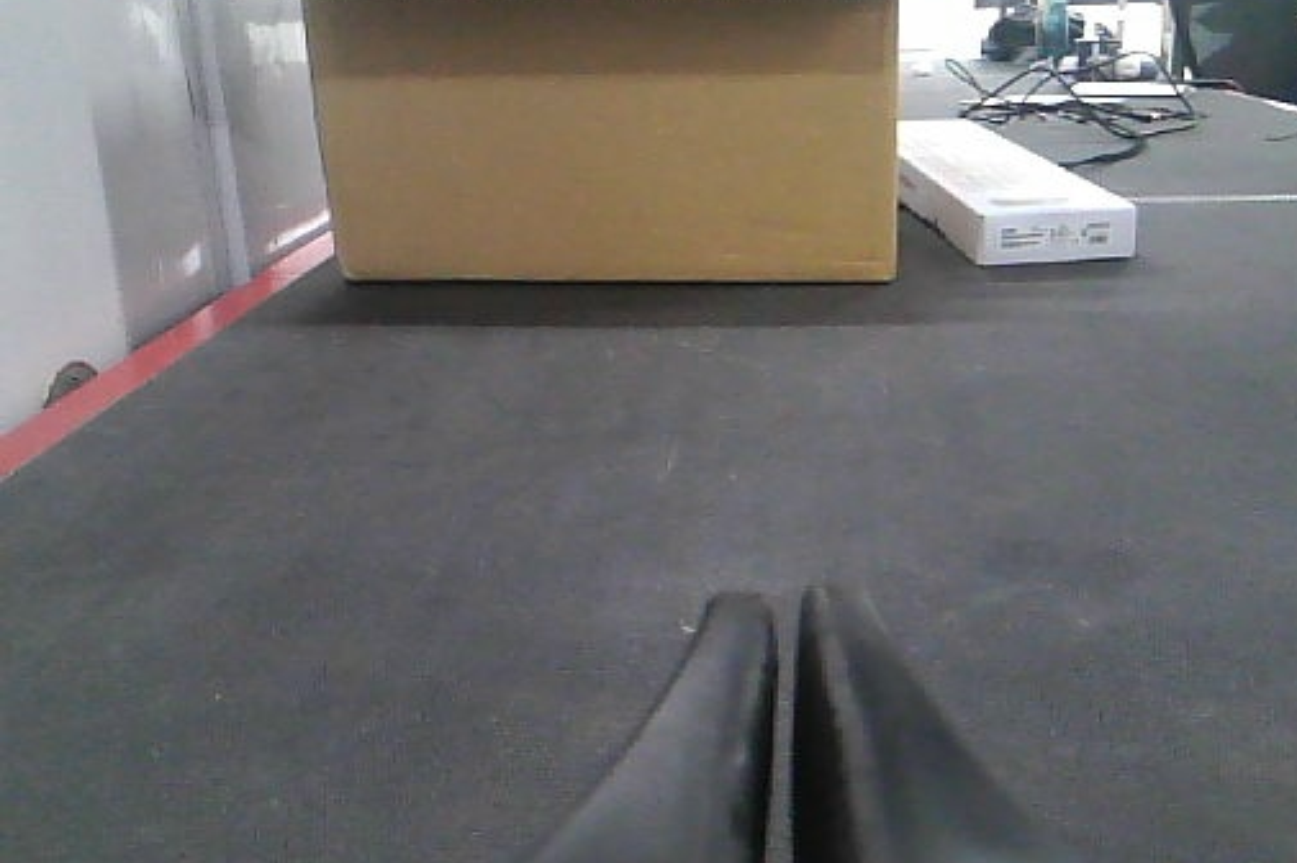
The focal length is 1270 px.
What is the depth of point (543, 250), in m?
1.01
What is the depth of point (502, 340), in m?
0.88
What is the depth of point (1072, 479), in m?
0.64
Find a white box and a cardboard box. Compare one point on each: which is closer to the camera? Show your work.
White box: pixel (1008, 206), depth ~ 108.1 cm
Cardboard box: pixel (532, 124), depth ~ 97.6 cm
Compare the depths: 97.6 < 108.1
Closer: cardboard box
